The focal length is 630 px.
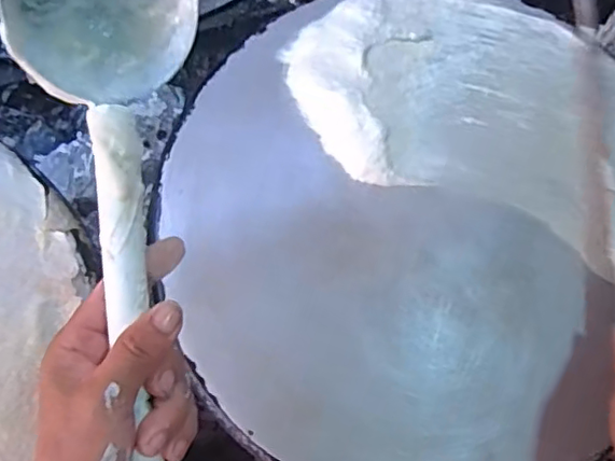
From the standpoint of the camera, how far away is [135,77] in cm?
33.3

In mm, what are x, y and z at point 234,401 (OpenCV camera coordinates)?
(-51, 120, 422)

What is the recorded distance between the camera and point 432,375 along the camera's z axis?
1.398ft

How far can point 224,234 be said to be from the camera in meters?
0.45

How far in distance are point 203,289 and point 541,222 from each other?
0.792 feet

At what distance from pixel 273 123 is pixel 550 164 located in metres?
0.20

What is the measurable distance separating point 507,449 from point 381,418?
0.09 meters

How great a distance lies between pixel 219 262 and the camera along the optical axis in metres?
0.44

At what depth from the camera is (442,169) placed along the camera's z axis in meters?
0.46

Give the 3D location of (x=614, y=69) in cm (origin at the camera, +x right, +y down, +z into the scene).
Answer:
(22.4, -11.2, 51.3)

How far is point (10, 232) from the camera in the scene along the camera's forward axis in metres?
0.44

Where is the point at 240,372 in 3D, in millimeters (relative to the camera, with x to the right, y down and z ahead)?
(-47, 100, 425)

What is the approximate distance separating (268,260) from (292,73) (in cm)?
14.4

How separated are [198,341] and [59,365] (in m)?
0.15

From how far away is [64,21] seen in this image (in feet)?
1.06

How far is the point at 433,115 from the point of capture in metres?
0.48

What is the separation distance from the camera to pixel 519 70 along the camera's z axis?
1.645 feet

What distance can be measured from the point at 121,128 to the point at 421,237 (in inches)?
8.81
